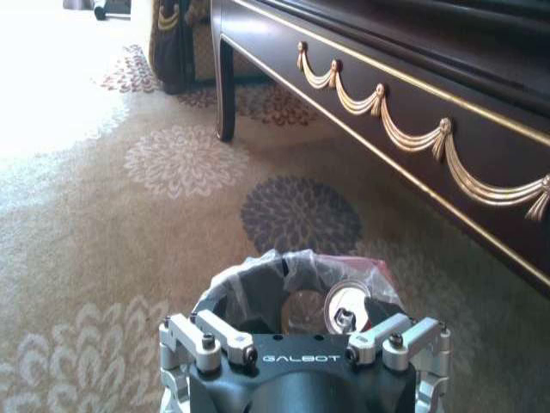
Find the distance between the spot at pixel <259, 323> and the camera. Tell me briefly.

329 millimeters.

